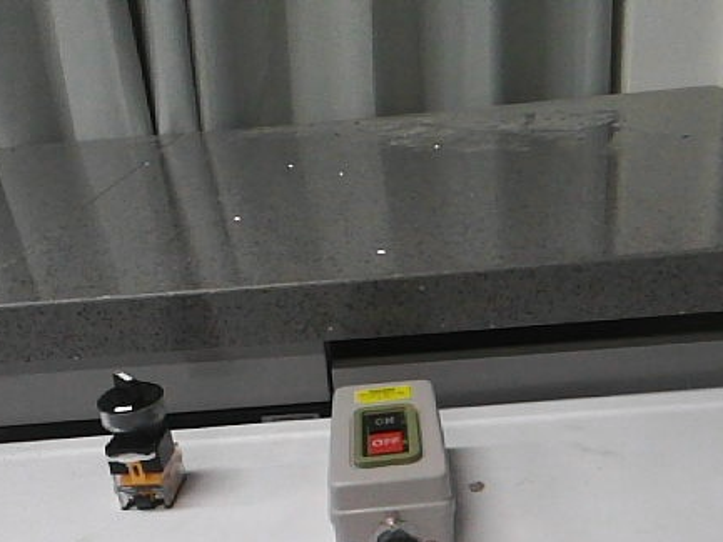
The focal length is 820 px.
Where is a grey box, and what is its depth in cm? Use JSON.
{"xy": [389, 469], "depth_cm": 38.6}
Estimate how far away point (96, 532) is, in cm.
44.6
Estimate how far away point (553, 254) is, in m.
0.50
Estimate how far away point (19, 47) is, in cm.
105.6
